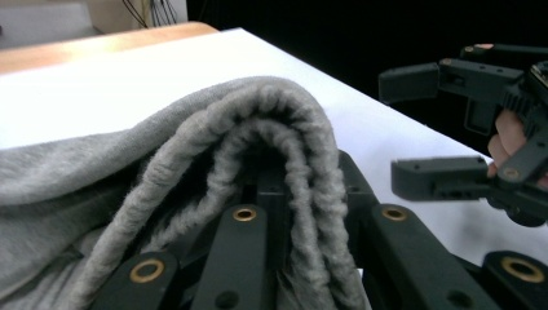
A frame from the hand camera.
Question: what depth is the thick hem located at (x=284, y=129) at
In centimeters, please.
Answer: Depth: 7.5 cm.

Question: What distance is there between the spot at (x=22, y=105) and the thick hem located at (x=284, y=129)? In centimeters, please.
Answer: My estimate is 27.3 cm.

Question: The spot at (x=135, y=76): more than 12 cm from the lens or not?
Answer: Yes.

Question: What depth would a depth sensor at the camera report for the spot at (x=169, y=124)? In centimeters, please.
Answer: Its depth is about 8.1 cm.

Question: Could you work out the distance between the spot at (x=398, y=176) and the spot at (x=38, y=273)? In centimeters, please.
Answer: About 15.8 cm, straight-line.

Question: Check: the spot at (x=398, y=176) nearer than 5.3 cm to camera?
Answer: No.

